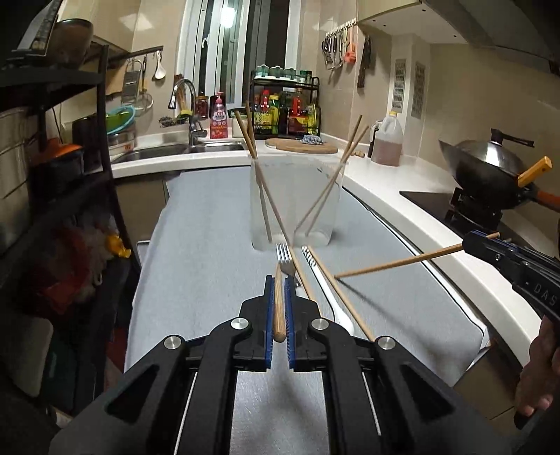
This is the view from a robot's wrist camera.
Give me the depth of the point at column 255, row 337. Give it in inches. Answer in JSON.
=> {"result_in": 2.9}
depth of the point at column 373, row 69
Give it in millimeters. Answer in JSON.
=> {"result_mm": 750}
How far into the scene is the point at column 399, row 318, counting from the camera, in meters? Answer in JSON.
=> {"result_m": 0.241}
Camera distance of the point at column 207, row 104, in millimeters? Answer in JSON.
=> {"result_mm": 1083}
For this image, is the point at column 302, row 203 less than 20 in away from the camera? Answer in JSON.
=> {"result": true}
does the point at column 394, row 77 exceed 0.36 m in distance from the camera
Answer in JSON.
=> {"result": true}
